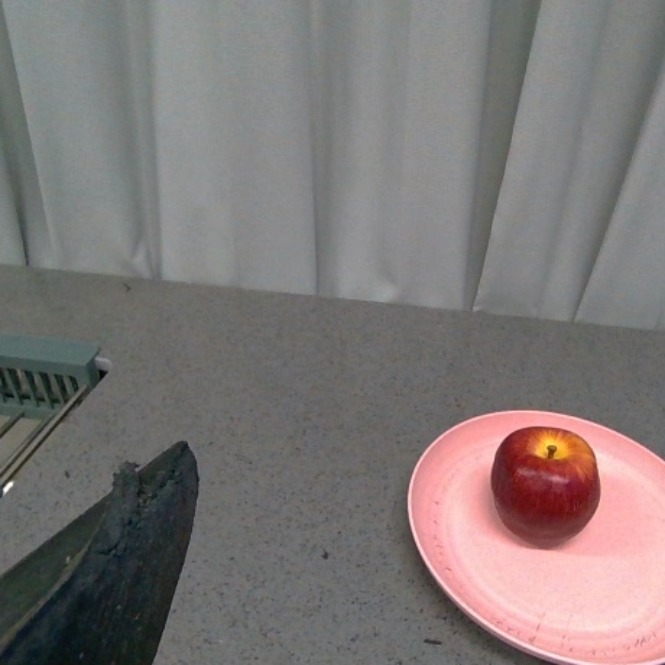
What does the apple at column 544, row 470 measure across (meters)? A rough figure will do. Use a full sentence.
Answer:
The physical width of the apple at column 544, row 470 comes out to 0.07 meters.
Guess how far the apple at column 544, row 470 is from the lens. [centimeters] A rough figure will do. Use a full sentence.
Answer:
The depth of the apple at column 544, row 470 is 39 centimeters.
